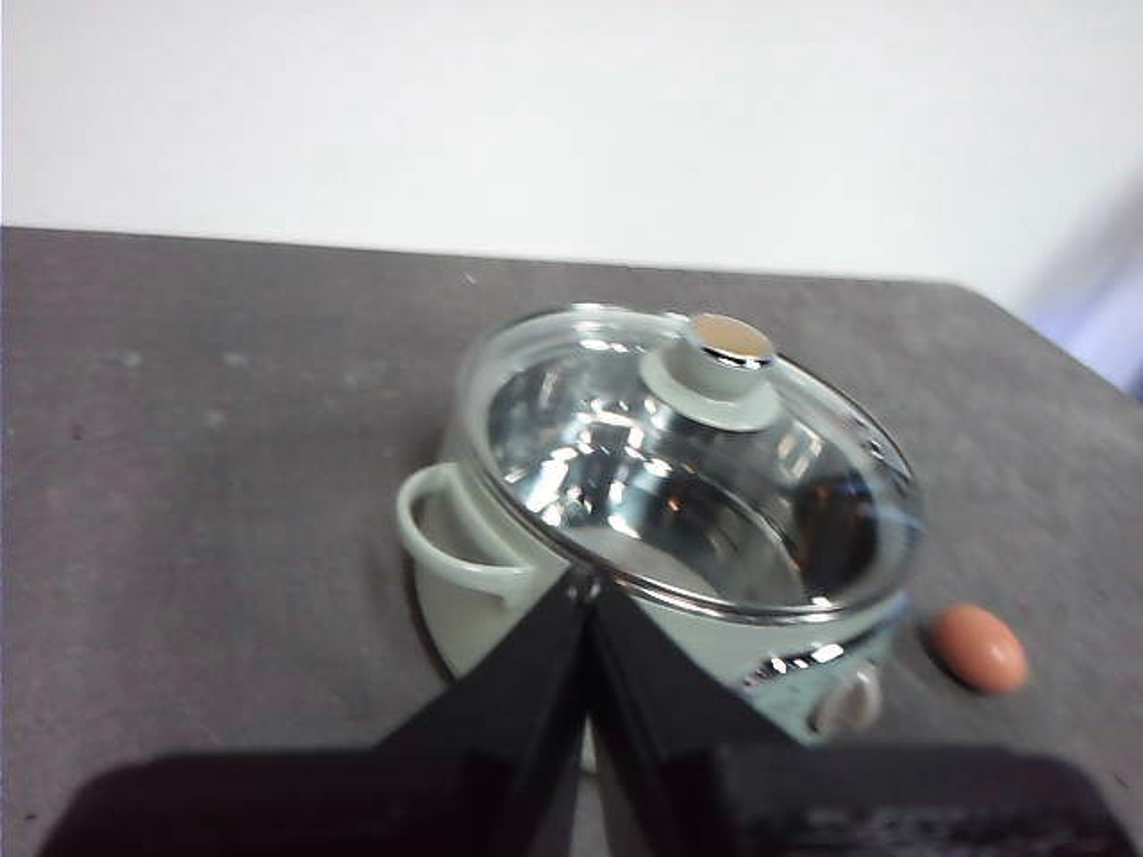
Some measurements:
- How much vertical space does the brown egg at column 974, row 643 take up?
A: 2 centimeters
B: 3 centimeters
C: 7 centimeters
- B
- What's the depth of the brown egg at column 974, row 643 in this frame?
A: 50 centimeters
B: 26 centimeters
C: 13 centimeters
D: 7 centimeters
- A
